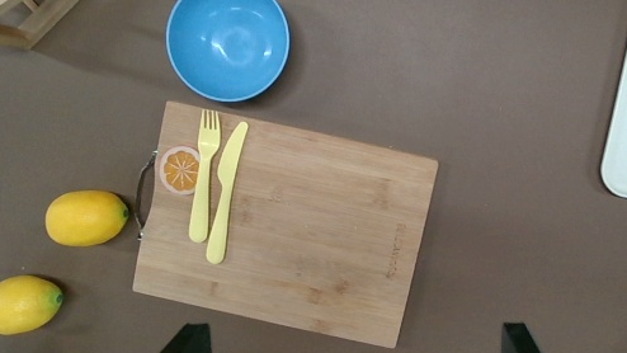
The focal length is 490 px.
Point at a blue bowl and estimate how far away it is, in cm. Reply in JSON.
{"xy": [227, 28], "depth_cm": 57.2}
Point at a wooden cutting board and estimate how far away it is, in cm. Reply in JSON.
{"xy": [329, 215], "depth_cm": 58.7}
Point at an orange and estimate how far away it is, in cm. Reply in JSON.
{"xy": [179, 161], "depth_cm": 58.1}
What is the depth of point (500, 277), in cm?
60.8
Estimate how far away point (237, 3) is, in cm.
56.1
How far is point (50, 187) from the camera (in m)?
0.599
